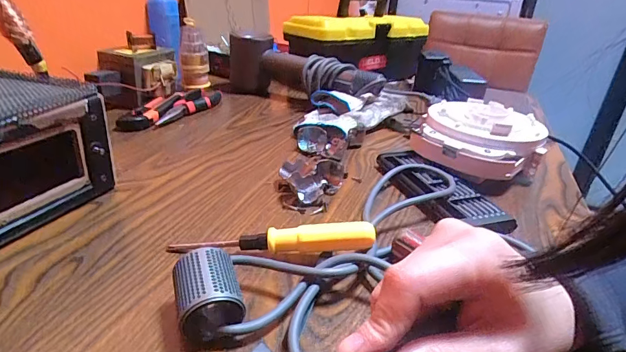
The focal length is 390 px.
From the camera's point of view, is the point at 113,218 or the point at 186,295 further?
the point at 113,218

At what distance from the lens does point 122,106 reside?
573 millimetres

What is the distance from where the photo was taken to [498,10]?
144.0 cm

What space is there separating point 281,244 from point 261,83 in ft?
1.601

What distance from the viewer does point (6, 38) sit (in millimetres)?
432

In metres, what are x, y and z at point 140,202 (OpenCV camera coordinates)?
(-0.163, 0.025, 0.368)

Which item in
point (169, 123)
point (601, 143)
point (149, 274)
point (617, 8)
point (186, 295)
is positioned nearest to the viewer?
point (186, 295)

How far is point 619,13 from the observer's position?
139.6 cm

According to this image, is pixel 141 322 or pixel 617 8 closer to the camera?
pixel 141 322

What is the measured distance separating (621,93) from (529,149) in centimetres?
143.4

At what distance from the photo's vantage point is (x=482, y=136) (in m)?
0.439

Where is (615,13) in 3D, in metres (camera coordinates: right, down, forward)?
(1.078, -0.580, 1.392)

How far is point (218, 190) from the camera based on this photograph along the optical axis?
39.8cm

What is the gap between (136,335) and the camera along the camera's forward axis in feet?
0.781

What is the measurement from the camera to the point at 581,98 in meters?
1.455

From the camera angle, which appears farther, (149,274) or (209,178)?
(209,178)

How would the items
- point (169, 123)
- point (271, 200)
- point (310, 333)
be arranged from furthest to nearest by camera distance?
point (169, 123)
point (271, 200)
point (310, 333)

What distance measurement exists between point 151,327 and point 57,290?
0.076 metres

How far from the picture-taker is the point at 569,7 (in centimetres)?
138.2

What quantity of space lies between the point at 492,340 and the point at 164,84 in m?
0.572

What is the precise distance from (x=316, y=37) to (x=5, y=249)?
551 millimetres

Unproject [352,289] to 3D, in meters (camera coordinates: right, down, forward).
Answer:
(0.029, 0.084, 0.288)

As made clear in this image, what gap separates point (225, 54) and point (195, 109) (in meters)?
0.237
